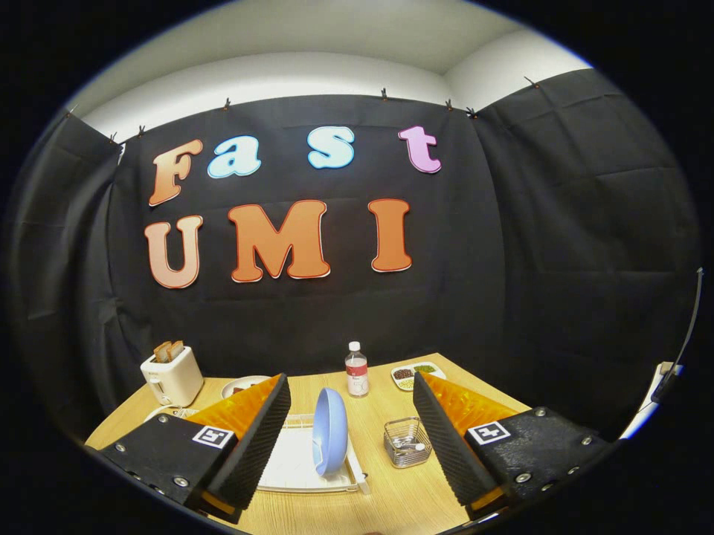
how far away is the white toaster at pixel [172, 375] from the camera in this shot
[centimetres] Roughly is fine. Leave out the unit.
43

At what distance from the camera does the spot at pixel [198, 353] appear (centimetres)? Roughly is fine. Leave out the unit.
72

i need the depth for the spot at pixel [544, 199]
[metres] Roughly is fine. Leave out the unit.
0.72

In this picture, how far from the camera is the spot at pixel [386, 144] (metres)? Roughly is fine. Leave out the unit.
0.88

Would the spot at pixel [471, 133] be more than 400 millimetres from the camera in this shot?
yes

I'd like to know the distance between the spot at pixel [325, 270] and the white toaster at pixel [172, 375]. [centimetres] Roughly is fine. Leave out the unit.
62

